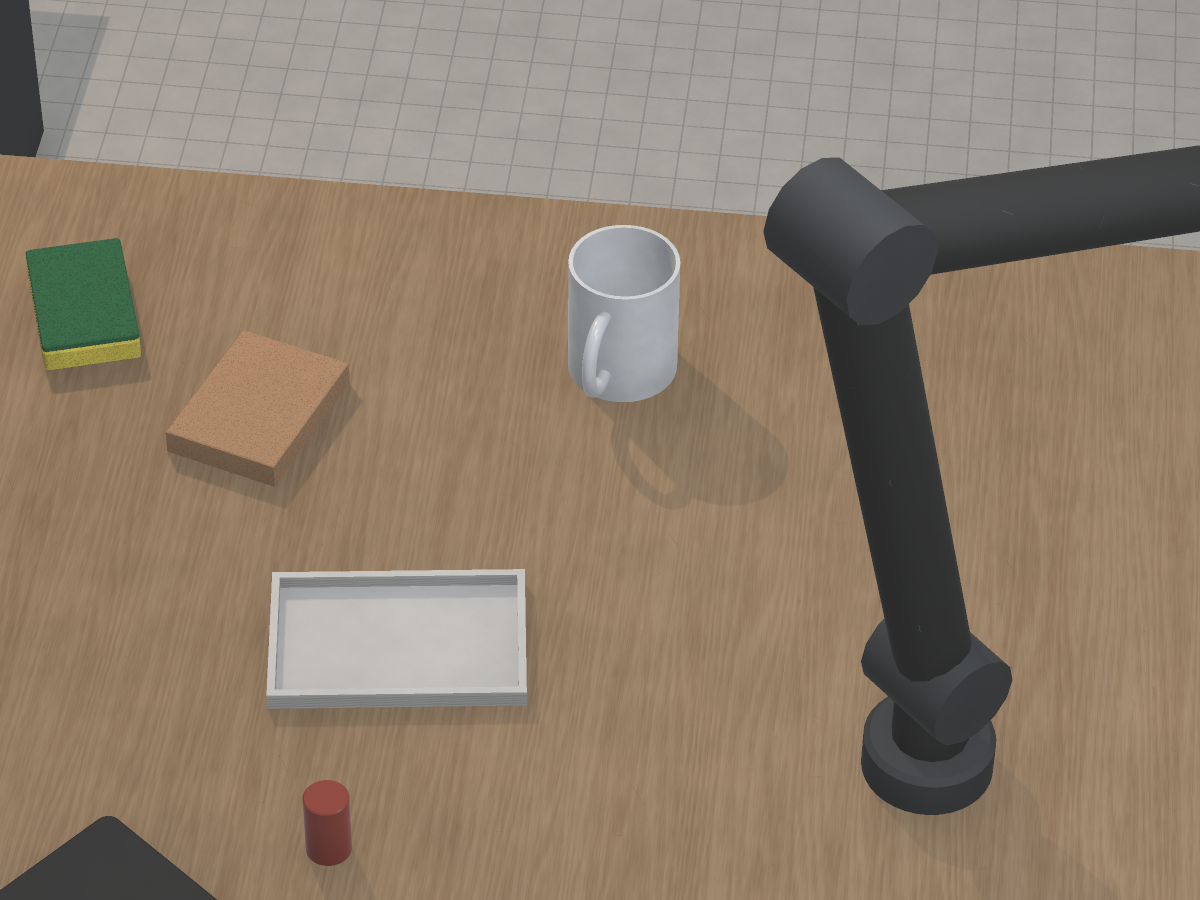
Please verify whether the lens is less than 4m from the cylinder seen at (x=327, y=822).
yes
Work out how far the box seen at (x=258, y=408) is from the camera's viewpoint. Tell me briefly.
Looking through the camera, the box seen at (x=258, y=408) is about 2.76m away.
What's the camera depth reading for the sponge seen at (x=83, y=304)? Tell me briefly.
The distance between the lens and the sponge seen at (x=83, y=304) is 2.83m.
